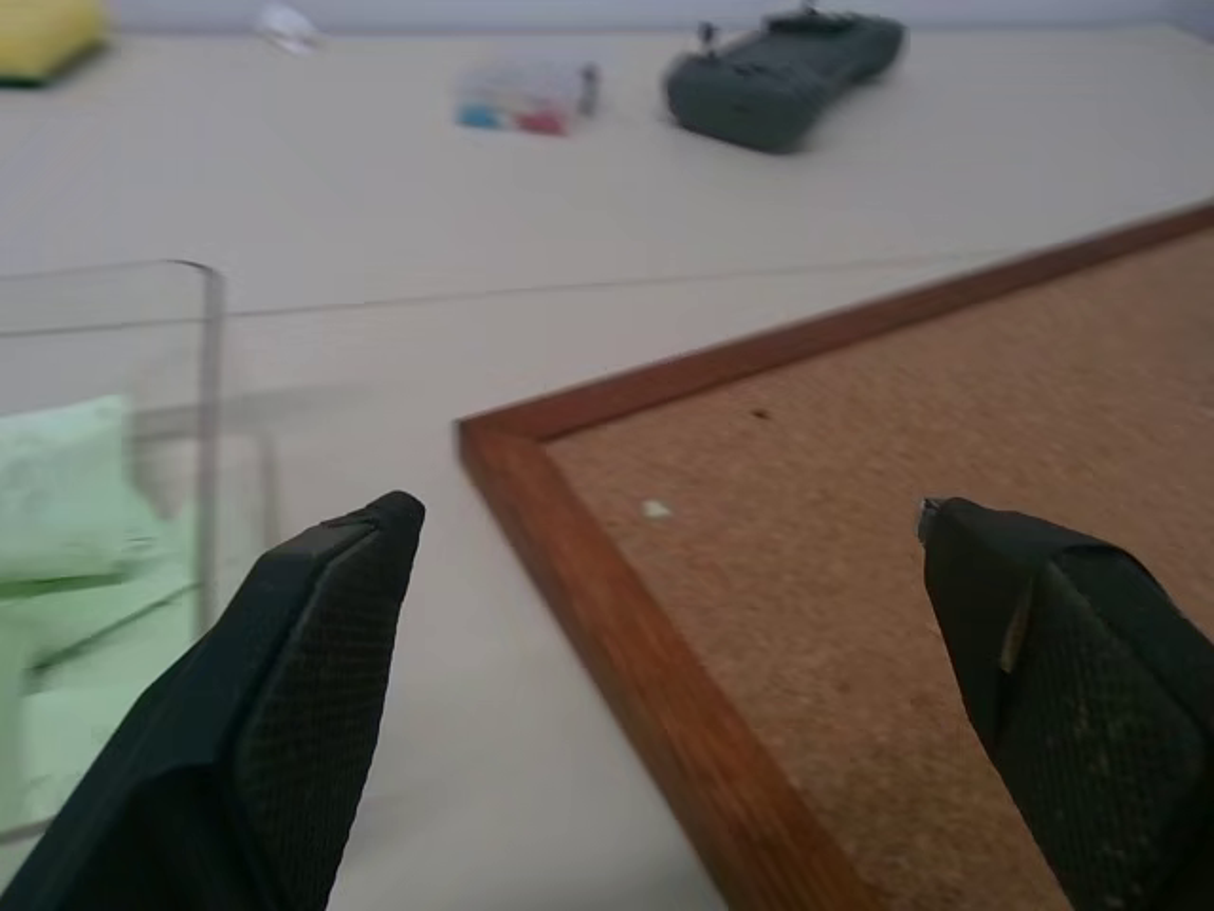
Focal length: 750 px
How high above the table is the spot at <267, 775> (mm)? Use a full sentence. Relative to the table, the height of the spot at <267, 775> is 104 millimetres.
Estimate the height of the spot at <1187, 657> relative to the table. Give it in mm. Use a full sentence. Measured up from the table, the spot at <1187, 657> is at 113 millimetres.
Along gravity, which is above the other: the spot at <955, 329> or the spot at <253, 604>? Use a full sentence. Of the spot at <955, 329> and the spot at <253, 604>, the spot at <253, 604> is higher.
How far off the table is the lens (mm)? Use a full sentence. The camera is 166 millimetres above the table.
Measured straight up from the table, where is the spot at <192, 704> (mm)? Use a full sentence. The spot at <192, 704> is 110 millimetres above the table.
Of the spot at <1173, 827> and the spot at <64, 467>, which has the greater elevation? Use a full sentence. The one that's higher is the spot at <1173, 827>.
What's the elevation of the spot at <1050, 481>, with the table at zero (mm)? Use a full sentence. The spot at <1050, 481> is 0 millimetres above the table.
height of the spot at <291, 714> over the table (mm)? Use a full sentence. Relative to the table, the height of the spot at <291, 714> is 105 millimetres.
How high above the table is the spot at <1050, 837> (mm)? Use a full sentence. The spot at <1050, 837> is 91 millimetres above the table.
